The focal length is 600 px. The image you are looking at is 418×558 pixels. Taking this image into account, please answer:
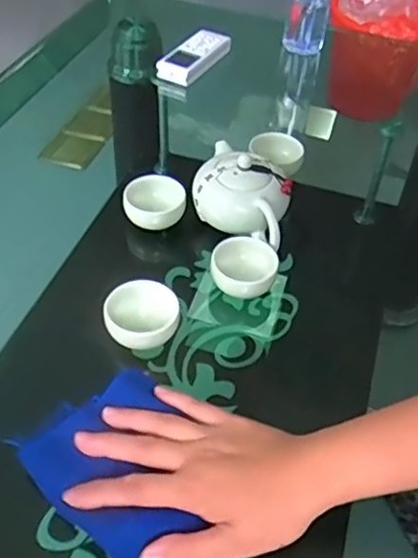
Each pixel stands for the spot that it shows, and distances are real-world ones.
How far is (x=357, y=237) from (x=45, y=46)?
0.616 m

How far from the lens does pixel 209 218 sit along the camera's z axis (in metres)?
0.569

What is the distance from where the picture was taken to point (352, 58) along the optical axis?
152.5 centimetres

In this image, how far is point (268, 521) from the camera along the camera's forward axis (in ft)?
1.166

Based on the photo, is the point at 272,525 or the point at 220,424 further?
the point at 220,424

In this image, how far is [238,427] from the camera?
1.331 ft

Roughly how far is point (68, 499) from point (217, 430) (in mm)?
103

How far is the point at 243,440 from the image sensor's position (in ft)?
1.292

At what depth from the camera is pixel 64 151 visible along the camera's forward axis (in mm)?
1604

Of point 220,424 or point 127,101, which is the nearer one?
point 220,424

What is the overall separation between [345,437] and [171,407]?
12.6cm

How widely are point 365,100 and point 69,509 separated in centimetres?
152.5

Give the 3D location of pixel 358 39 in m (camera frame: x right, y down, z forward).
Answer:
(0.358, -0.574, 1.435)

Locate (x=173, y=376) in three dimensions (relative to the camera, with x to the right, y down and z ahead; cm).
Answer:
(-3.9, 10.6, 65.5)

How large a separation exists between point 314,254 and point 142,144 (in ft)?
1.141

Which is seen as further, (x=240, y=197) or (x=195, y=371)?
(x=195, y=371)

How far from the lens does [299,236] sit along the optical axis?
3.353 ft

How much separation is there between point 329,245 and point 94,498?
2.379ft

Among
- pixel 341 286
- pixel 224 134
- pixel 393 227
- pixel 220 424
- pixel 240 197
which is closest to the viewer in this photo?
pixel 220 424

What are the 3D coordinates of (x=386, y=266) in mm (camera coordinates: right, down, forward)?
(303, -22, 1017)

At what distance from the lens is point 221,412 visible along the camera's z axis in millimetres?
420

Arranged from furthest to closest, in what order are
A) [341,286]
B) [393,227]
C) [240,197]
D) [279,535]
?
[341,286], [393,227], [240,197], [279,535]

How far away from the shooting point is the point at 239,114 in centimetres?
163.8
